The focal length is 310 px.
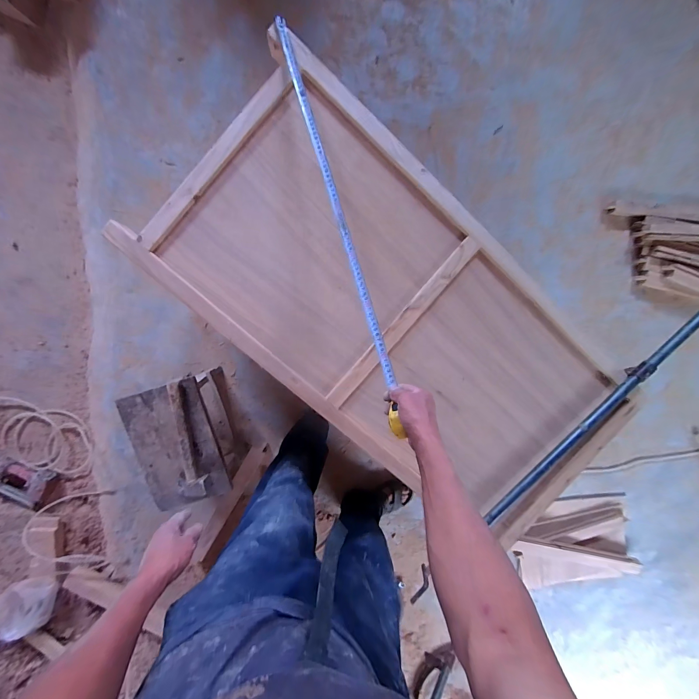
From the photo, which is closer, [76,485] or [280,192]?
[280,192]

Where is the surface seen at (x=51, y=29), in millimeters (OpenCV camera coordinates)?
(-1035, -1114, 1062)

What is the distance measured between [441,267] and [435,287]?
4.7cm

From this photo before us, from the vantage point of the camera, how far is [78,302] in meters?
1.17

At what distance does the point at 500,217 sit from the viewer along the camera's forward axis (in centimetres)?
111.4

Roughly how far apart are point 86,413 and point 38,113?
1.09m

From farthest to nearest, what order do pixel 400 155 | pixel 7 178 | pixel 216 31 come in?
pixel 7 178, pixel 216 31, pixel 400 155

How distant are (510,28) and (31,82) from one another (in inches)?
66.44

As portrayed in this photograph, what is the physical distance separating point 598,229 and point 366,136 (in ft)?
3.29

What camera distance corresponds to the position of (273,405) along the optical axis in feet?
3.77

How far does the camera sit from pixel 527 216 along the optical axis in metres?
1.10

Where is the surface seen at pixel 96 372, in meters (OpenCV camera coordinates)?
(-0.973, 0.087, 1.176)

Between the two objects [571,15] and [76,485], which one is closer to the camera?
[571,15]

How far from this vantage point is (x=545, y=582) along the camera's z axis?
4.324 feet

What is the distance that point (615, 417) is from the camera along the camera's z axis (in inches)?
28.57

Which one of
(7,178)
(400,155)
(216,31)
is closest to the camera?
(400,155)

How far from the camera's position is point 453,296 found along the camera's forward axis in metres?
0.70

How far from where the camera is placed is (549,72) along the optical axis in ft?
3.56

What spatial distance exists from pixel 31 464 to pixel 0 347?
0.47m

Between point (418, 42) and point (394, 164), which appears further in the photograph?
point (418, 42)

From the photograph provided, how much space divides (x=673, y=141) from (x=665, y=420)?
101.3cm

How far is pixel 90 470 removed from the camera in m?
1.26

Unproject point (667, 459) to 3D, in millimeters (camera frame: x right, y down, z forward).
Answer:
(1255, 434, 1205)
